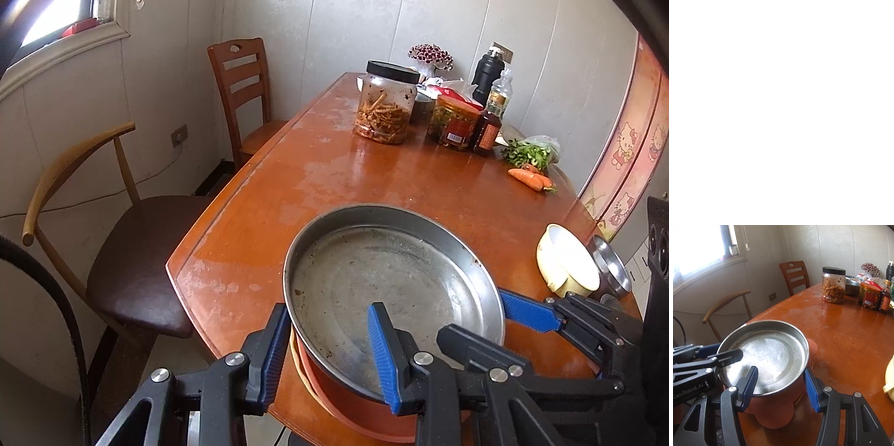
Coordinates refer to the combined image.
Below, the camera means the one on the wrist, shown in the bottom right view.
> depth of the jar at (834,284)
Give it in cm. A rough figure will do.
around 32cm
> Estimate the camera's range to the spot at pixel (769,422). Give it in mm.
around 89mm
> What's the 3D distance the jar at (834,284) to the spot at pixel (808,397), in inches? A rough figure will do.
around 14in
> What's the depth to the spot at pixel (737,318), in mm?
around 942mm
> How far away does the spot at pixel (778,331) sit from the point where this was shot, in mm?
around 190mm
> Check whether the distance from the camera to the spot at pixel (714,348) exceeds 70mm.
yes
